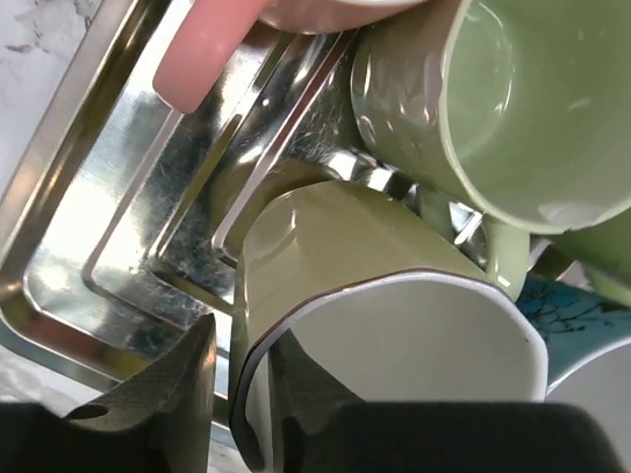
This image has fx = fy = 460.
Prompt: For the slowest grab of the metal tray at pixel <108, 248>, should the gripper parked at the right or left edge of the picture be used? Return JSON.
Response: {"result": "right"}

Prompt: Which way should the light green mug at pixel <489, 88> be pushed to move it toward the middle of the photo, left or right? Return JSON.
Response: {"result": "left"}

